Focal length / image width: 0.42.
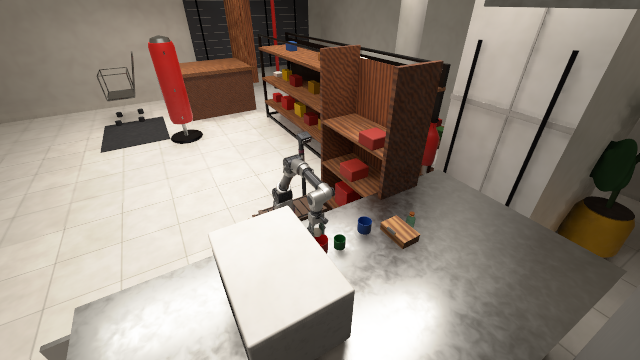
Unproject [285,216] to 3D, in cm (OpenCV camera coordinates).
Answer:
(-18.6, 19.7, 151.8)

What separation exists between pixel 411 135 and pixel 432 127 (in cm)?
141.3

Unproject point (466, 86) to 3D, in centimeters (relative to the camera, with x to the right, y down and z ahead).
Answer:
(134.1, -85.6, 257.1)

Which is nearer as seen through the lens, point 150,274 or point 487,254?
point 487,254

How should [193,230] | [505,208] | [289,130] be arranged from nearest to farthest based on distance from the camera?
[505,208] < [193,230] < [289,130]

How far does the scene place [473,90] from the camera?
8.543 ft

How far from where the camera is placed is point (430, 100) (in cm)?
197.0

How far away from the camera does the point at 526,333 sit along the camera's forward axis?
1338 millimetres

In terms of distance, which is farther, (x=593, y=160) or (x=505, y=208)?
(x=593, y=160)

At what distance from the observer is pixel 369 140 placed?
2116 mm

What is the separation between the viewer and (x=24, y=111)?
20.987ft

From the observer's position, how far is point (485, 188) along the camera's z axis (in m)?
2.775

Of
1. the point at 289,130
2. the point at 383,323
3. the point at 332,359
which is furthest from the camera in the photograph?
the point at 289,130

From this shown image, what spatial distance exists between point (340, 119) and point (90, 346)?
231.7 cm

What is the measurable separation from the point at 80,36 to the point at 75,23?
0.255 metres

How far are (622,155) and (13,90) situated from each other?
33.744ft

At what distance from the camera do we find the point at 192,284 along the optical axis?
1.583 m

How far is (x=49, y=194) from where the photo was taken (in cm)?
397.9

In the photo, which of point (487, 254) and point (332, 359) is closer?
point (332, 359)

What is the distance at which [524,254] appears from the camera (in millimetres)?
1748

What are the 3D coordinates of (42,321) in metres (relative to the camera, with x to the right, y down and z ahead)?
(-2.374, 1.211, 2.403)

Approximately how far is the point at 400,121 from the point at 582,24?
1335 millimetres

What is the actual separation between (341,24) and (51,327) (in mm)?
8546
